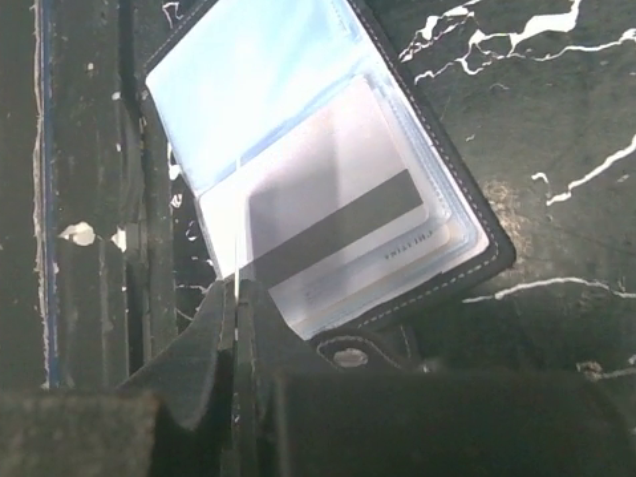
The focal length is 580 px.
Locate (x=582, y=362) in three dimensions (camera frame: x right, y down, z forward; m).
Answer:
(0.073, 0.035, 0.173)

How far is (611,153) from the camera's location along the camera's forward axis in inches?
6.68

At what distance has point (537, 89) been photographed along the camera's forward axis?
7.06 inches

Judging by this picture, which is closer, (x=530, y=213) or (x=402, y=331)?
(x=530, y=213)

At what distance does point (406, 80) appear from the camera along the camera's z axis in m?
0.201

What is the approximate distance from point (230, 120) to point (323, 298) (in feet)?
0.272

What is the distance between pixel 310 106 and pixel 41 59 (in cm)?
20.0

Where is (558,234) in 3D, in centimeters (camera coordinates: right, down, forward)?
(6.9, -0.1, 17.6)

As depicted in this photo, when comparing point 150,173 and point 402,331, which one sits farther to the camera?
point 150,173

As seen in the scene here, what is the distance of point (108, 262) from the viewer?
28.8 cm

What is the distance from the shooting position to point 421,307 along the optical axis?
0.646 feet

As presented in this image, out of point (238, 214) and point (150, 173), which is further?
point (150, 173)

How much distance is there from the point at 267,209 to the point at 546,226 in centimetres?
9.5

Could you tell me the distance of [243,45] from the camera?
0.227 metres

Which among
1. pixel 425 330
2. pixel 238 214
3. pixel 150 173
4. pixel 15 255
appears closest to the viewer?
pixel 425 330

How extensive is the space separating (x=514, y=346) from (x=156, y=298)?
161 mm

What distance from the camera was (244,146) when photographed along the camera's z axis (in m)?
0.225

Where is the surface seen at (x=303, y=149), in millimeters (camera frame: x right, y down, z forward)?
(-6, -33, 210)

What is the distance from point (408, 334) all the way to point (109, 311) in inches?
6.39

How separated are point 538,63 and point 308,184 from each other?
82mm

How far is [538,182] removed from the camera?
7.04 inches

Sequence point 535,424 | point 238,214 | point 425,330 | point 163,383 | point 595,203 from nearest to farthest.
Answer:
point 535,424
point 163,383
point 595,203
point 425,330
point 238,214

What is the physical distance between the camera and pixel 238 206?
0.226 metres
